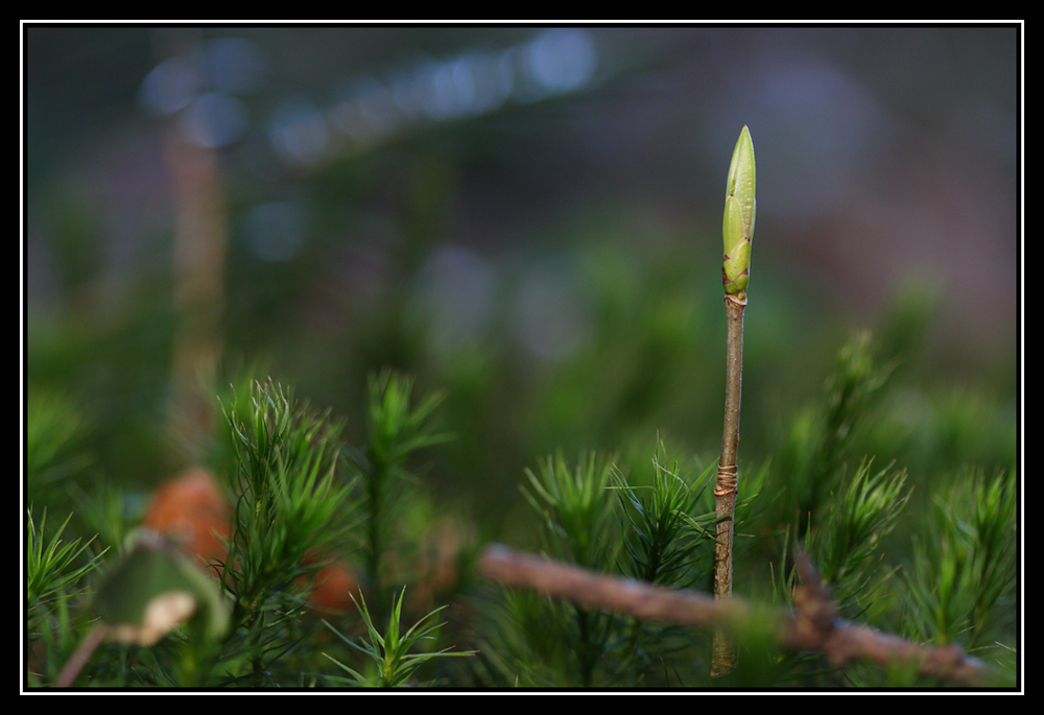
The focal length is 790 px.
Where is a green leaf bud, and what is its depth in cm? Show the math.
Position in the image: (738, 216)
Edge pixels: (734, 293), (744, 126)
Size in the image = sqrt((744 - 734)^2 + (293 - 126)^2) = 167 px
Real size ≈ 1.9 cm
Distance = focal length * real size / size in the image = 790 * 1.9 / 167 = 9.0 cm
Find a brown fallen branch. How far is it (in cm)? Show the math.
Position in the image: (733, 616)
Edge pixels: (478, 562), (992, 670)
Size in the image = sqrt((992 - 478)^2 + (670 - 562)^2) = 525 px
Real size ≈ 6.3 cm
Distance = focal length * real size / size in the image = 790 * 6.3 / 525 = 9.5 cm
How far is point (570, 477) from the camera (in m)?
0.108
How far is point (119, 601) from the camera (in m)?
0.089
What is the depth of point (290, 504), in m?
0.098
